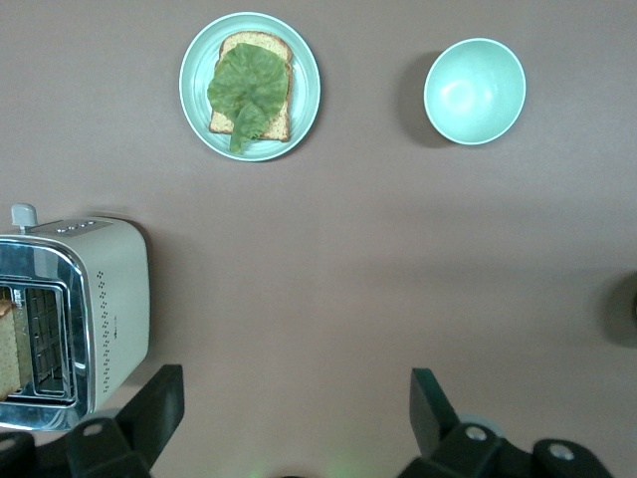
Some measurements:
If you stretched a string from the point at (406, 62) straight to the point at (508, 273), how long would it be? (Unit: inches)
14.3 in.

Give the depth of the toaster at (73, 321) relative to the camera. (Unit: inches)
17.9 in.

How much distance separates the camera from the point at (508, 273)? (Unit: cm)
61.7 cm.

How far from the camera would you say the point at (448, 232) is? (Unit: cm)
60.4 cm.

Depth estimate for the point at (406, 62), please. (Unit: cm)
55.4 cm.

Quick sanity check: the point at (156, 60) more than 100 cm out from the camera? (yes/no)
No.

